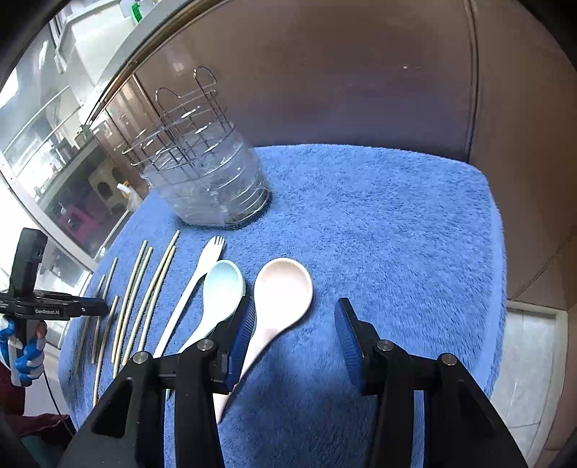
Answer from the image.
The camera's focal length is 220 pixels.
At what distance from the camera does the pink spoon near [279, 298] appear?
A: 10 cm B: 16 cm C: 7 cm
B
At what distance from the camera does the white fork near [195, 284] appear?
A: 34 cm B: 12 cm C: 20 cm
C
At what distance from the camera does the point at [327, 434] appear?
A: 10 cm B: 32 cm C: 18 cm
A
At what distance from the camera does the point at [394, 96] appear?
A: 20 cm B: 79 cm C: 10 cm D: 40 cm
A
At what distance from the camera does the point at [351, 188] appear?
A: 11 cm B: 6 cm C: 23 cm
C
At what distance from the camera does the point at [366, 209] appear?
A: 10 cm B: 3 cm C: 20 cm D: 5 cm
C
